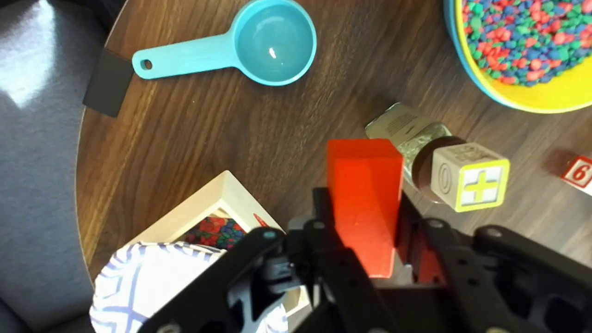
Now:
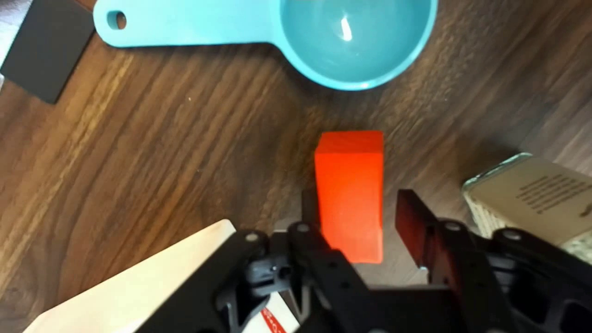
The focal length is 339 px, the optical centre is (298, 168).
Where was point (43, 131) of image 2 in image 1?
[111, 133]
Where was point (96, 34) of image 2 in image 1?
[134, 73]
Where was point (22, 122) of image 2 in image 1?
[99, 130]
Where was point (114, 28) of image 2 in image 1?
[145, 69]
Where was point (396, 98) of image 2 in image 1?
[315, 82]
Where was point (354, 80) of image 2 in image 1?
[281, 79]
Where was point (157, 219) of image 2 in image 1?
[185, 176]
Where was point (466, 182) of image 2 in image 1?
[367, 125]
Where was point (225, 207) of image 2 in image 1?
[224, 163]
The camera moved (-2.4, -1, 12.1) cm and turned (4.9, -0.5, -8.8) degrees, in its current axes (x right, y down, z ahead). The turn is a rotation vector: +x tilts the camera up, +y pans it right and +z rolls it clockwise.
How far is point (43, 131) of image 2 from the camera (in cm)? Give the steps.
In image 1: (111, 133)
Lens distortion: small
Corrected for the turn = (111, 133) rotated by (-4.9, 0.5, 8.8) degrees = (122, 135)
Shift in x = 122 − 43 = 79 px
Pixels from centre = 122 − 298 = -176 px
Depth = (focal length × move right − pixels from centre × move ahead) ÷ shift = (339 × (-2.4) − (-176) × 12.1) ÷ 79 = (-813.6 − (-2129.6)) ÷ 79 = 1316 ÷ 79 = 16.7 cm
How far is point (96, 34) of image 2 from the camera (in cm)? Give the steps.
In image 1: (134, 73)
Lens distortion: small
Corrected for the turn = (134, 73) rotated by (-4.9, 0.5, 8.8) degrees = (155, 81)
Shift in x = 155 − 96 = 59 px
Pixels from centre = 155 − 298 = -143 px
Depth = (focal length × move right − pixels from centre × move ahead) ÷ shift = (339 × (-2.4) − (-143) × 12.1) ÷ 59 = (-813.6 − (-1730.3)) ÷ 59 = 916.7 ÷ 59 = 15.5 cm
